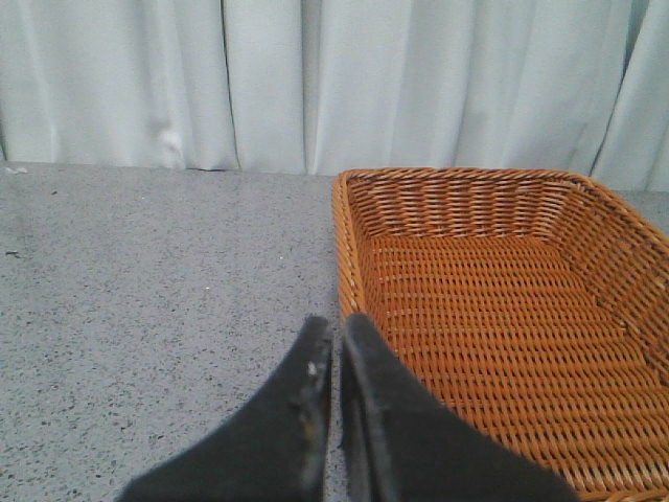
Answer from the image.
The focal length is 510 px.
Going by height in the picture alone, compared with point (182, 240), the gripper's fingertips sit lower.
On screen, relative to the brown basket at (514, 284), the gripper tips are lower.
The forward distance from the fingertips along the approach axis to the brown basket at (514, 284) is 27.3 cm.
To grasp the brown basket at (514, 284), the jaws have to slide right.
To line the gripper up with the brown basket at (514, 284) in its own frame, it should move 14.8 cm to the right and 11.4 cm down.
